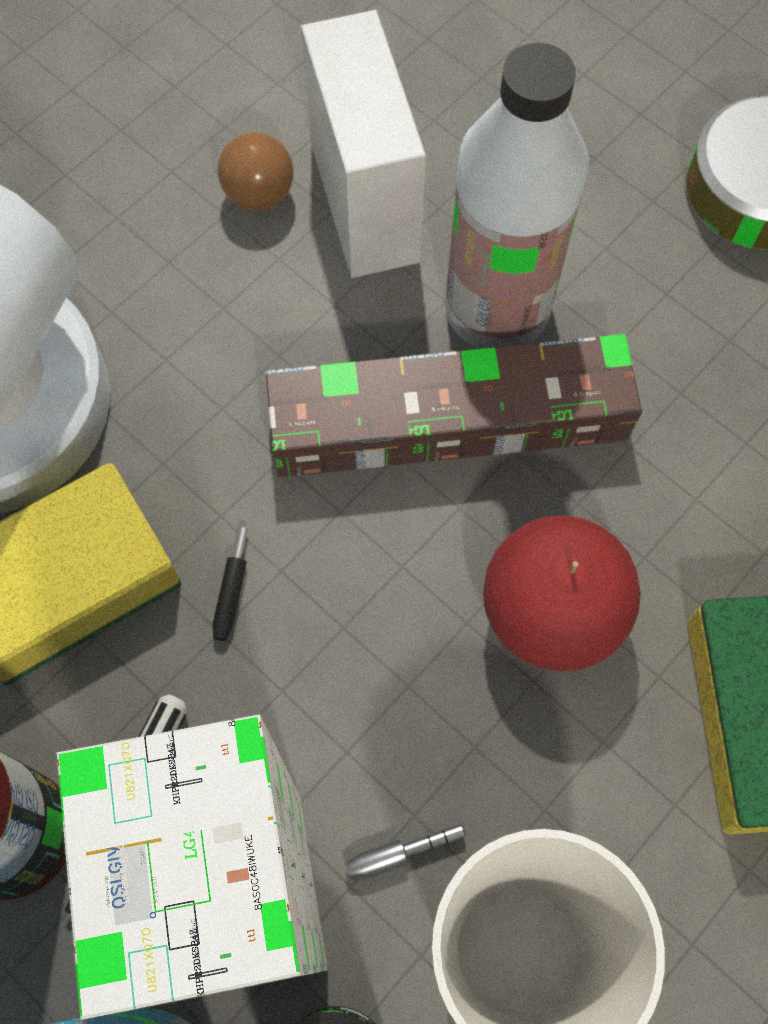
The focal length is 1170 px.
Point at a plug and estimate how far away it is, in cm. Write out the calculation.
Location: (230, 590)
Edges: (219, 640), (244, 527)
Apparent size = √((244 - 219)² + (640 - 527)²) = 116 px
Physical size ≈ 6.0 cm
Depth = focal length × physical size / apparent size = 1170 × 6.0 / 116 = 60.5 cm
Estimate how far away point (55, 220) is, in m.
0.675
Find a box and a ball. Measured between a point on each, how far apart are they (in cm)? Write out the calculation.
Box: pixel (364, 142), depth ≈ 57.8 cm
Ball: pixel (255, 171), depth ≈ 64.1 cm
Offset across the image ≈ 6.1 cm
Depth offset = 64.1 - 57.8 = 6.3 cm
Straight-line distance = √(offset across the image² + depth offset²) = √(6.1² + 6.3²) = 8.8 cm
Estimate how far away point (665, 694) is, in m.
0.577
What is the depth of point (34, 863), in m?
0.506
